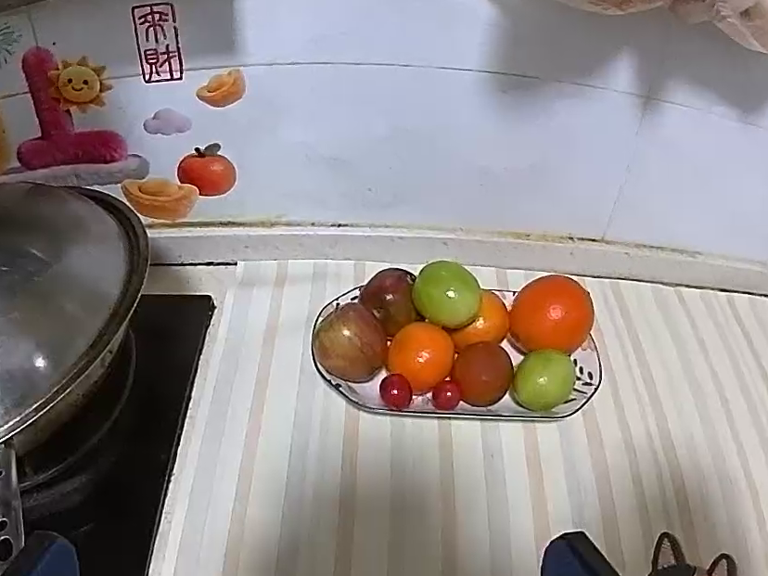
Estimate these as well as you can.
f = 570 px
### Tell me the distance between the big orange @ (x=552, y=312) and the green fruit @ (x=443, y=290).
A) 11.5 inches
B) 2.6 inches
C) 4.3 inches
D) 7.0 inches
C)

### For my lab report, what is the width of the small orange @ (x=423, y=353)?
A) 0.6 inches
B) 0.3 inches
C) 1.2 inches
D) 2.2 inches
D)

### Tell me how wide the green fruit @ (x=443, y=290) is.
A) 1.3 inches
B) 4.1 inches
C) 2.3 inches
C)

